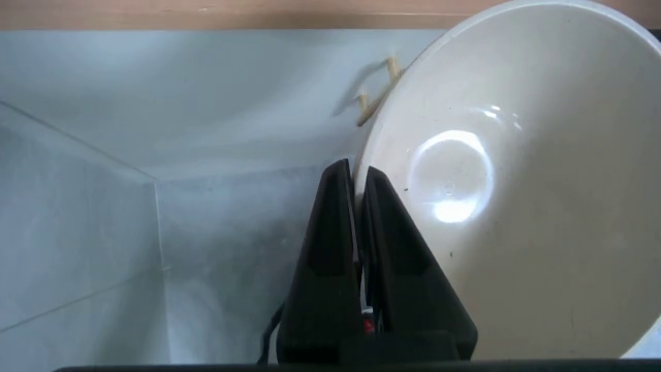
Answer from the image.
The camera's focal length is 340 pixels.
The depth of the bowl seen at 516,164 is 19cm.
In the depth comparison of point 170,101 and point 590,217, the closer one is point 590,217.
In this image, the depth of point 245,226 is roughly 94cm.
Given point 11,92 and point 528,171, the farther one from the lens is point 11,92.
The picture puts point 268,287 at a depth of 94cm.
In this image, the depth of point 301,183 is roughly 98cm.
